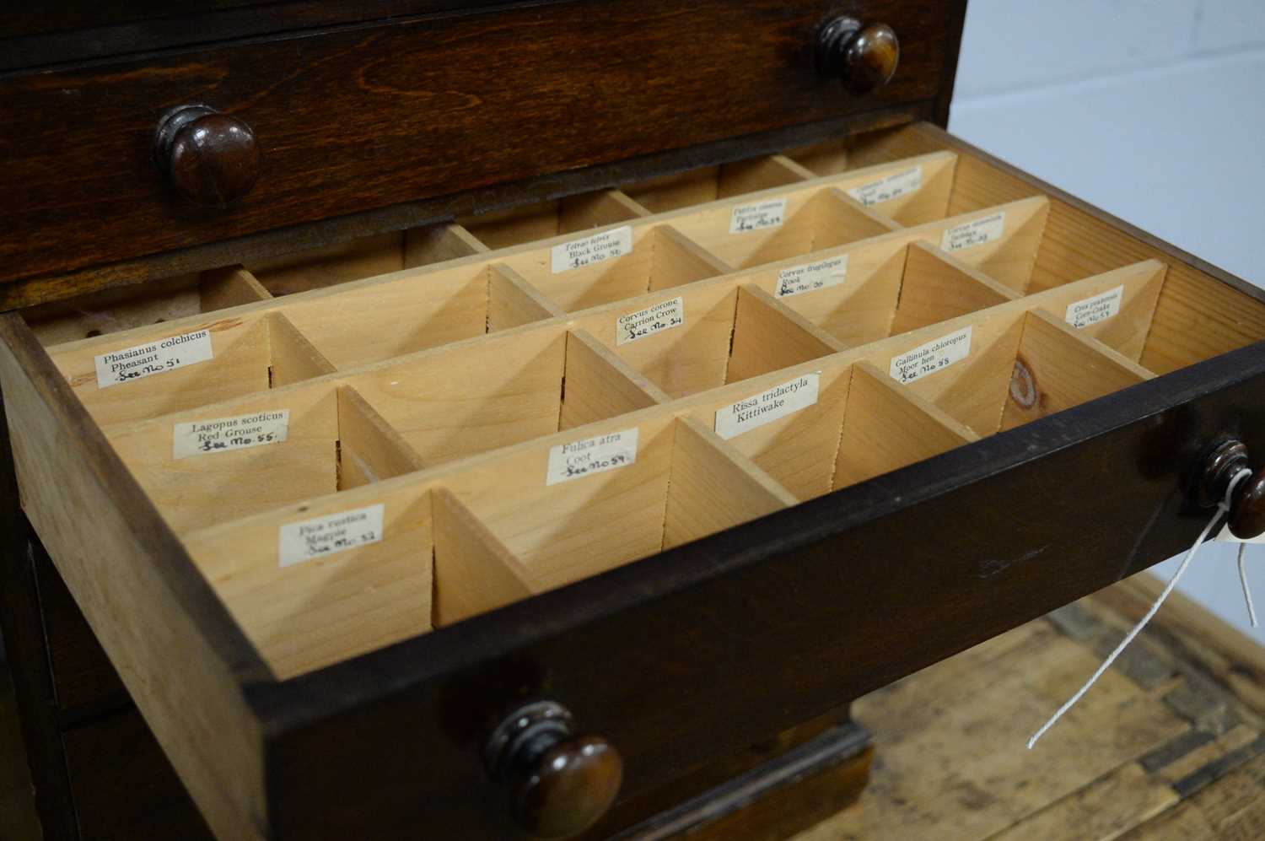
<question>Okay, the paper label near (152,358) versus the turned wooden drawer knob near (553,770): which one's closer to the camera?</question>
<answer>turned wooden drawer knob</answer>
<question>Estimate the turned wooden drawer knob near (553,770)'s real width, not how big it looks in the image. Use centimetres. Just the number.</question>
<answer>4.1</answer>
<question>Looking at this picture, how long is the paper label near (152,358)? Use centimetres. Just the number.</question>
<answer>4.3</answer>
